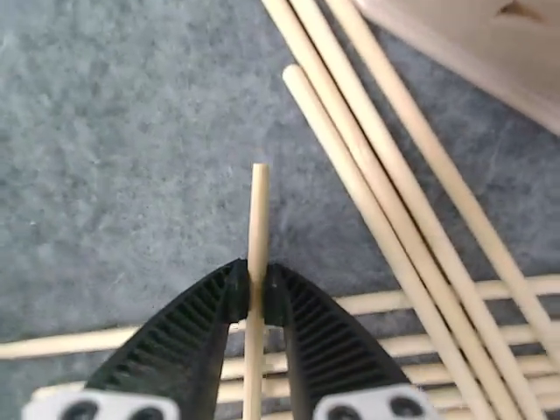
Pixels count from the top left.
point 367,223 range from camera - 13.5 centimetres
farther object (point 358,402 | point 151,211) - point 151,211
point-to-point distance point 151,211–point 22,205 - 4.9 centimetres
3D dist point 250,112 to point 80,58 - 6.1 centimetres
